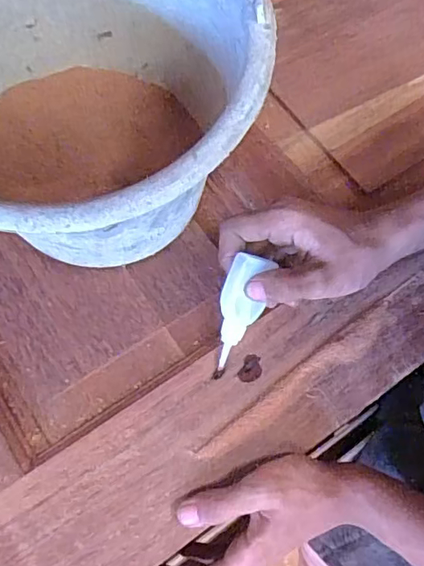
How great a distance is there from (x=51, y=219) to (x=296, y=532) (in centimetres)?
24.6

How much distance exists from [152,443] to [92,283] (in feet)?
0.444

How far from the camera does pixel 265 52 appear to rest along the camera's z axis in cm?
30.6

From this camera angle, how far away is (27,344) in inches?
15.95

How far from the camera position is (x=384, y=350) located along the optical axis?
1.268 feet

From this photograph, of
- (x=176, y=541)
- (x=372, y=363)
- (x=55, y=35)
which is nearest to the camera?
(x=176, y=541)

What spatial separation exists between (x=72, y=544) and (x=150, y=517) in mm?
52

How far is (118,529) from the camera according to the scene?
34.0 centimetres

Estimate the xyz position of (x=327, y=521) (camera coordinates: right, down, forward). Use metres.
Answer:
(0.078, 0.162, 0.339)

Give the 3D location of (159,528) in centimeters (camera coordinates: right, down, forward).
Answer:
(-3.4, 16.3, 33.8)

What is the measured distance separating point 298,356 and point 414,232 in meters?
0.122

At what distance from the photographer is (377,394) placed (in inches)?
14.59

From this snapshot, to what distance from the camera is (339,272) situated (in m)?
0.349

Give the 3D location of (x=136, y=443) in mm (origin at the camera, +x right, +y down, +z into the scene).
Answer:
(-52, 113, 363)

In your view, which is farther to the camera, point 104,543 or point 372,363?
point 372,363

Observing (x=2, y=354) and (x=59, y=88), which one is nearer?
(x=2, y=354)

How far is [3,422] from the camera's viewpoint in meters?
0.377

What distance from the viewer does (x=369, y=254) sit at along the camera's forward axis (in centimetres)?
35.6

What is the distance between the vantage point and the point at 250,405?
36.9 centimetres

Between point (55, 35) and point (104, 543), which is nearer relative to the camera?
point (104, 543)

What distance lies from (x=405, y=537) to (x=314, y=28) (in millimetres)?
472

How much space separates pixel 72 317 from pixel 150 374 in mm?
75

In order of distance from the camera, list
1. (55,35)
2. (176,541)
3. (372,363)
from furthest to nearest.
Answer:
(55,35) > (372,363) > (176,541)
